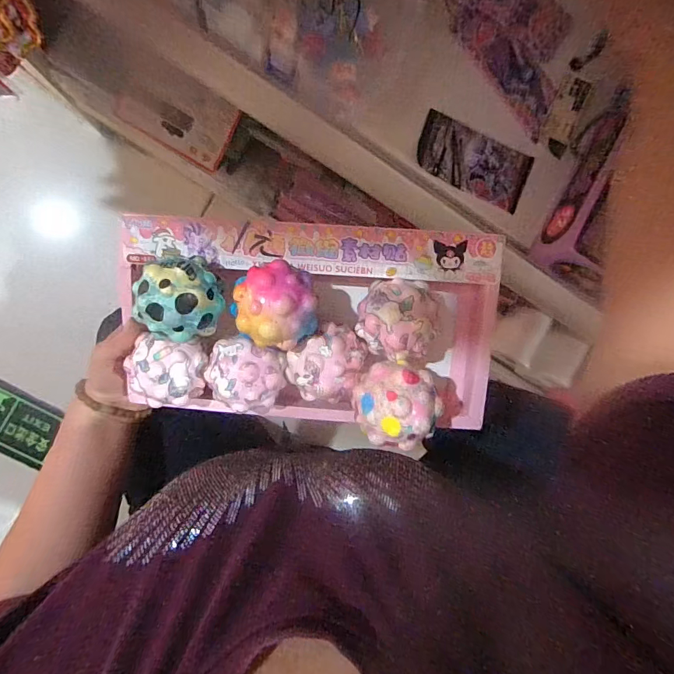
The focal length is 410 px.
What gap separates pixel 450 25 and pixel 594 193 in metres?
0.215

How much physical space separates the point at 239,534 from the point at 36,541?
216 millimetres

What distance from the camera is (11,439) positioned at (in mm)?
848

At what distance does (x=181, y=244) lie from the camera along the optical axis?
1.076 ft

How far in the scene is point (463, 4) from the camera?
39.6 cm

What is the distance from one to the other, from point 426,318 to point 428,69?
0.849 feet

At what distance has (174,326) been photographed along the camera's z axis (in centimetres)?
29.2

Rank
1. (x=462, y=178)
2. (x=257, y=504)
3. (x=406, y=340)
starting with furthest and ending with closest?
(x=462, y=178) > (x=406, y=340) > (x=257, y=504)

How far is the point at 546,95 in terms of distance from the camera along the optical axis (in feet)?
1.400

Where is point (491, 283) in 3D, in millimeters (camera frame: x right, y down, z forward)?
(124, -44, 339)

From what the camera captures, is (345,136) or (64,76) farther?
(64,76)

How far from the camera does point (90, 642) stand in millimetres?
209

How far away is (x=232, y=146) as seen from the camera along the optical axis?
61.4 centimetres

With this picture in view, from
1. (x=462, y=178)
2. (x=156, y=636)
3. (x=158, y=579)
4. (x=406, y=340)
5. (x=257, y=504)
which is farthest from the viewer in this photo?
(x=462, y=178)

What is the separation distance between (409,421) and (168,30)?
1.377 feet

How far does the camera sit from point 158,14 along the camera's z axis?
365mm

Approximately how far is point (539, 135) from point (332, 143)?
0.712 feet

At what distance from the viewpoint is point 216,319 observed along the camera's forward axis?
31.3cm

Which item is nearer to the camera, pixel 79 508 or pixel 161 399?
pixel 161 399

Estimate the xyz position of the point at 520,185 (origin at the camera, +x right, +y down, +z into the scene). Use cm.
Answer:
(19.1, -16.0, 43.3)

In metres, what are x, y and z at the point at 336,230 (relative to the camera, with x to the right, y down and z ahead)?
(-0.001, -0.087, 0.331)

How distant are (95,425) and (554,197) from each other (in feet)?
1.674

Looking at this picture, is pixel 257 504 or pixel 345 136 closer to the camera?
pixel 257 504
